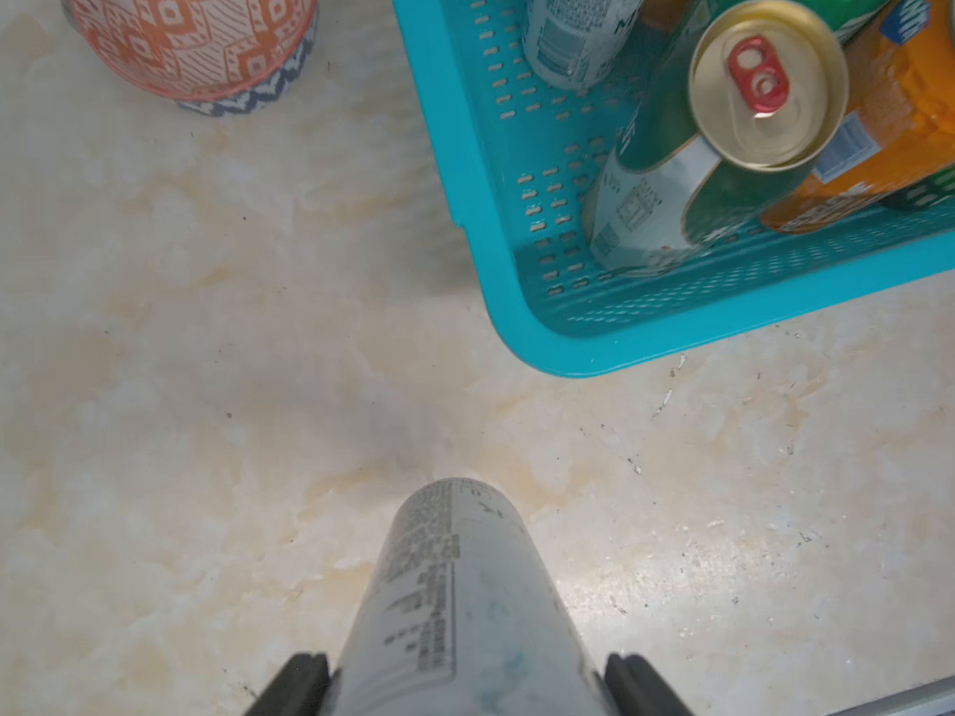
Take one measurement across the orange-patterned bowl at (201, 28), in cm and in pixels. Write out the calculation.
Actual size ≈ 10.0 cm
Edges: (85, 36), (313, 36)
Apparent size = 313 - 85 = 228 px
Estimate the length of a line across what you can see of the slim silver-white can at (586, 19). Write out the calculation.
Actual size ≈ 5.2 cm
Edges: (527, 14), (633, 24)
Apparent size = √((633 - 527)² + (24 - 14)²) = 106 px
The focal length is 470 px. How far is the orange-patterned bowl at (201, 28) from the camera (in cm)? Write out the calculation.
Depth = focal length × actual size / apparent size = 470 × 10.0 / 228 = 20.6 cm
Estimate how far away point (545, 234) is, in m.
0.270
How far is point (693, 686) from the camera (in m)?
0.270
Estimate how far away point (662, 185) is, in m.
0.181
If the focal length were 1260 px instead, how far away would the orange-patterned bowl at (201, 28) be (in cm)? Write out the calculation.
Depth = focal length × actual size / apparent size = 1260 × 10.0 / 228 = 55.3 cm
